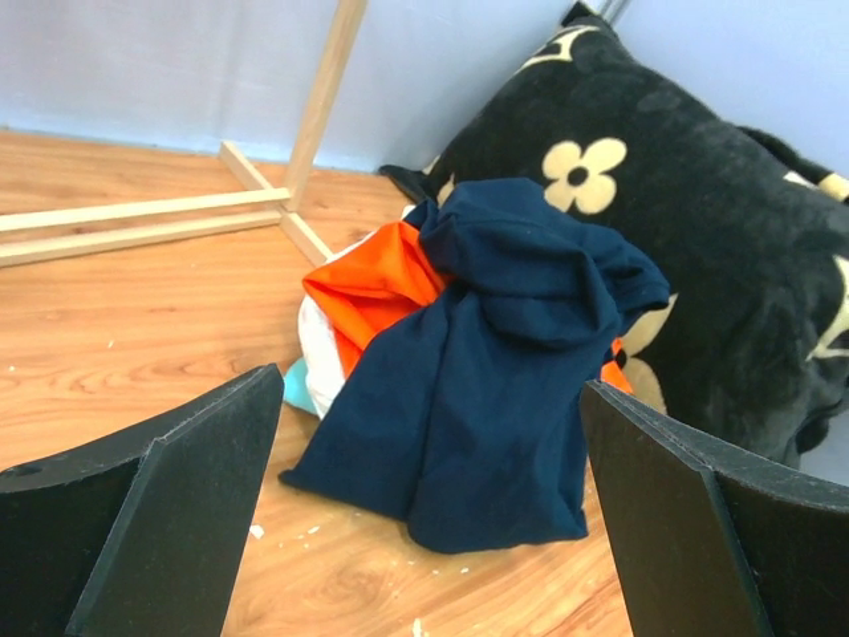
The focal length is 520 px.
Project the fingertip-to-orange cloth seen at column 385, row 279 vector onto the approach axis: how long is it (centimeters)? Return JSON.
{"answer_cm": 19.1}
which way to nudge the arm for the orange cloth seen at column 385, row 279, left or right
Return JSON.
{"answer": "left"}
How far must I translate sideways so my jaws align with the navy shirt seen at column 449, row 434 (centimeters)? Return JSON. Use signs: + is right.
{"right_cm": 1.0}
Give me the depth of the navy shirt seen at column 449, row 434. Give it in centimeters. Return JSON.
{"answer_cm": 34.5}
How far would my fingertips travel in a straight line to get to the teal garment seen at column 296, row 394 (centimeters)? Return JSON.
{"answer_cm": 29.6}
